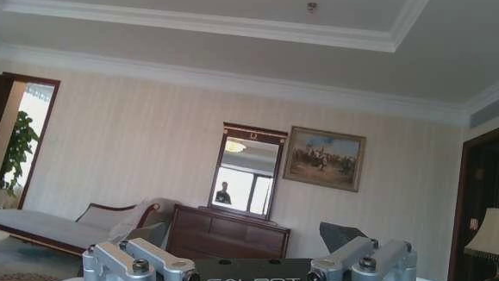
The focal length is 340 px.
Operator: How far apart, point to point, are the gilt-framed painting and the dark wooden dresser?
A: 77 centimeters
B: 137 centimeters
C: 244 centimeters
Robot: B
Operator: Is the width of the gilt-framed painting above 30 centimeters?
A: Yes
B: No
Robot: A
